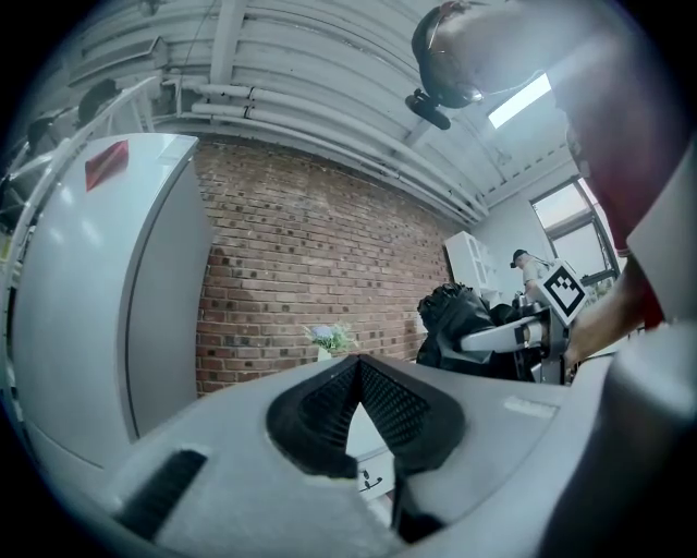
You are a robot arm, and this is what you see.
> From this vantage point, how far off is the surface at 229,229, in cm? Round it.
81 cm
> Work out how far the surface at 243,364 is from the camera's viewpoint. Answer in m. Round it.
0.67 m
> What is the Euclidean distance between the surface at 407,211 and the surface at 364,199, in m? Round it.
0.58 m
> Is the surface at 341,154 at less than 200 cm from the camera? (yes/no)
yes
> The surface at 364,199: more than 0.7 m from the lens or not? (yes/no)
yes
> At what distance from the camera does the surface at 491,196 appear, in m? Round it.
2.12 m
